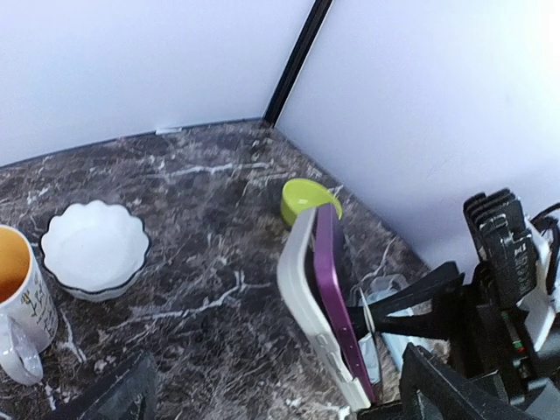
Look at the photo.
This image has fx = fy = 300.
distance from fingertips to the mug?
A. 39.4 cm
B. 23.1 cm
B

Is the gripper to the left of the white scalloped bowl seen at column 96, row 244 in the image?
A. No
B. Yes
A

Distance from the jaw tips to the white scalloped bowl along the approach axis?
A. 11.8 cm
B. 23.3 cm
B

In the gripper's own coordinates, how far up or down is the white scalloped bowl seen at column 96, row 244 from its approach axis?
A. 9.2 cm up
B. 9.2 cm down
B

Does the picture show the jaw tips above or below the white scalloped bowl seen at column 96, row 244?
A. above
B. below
B

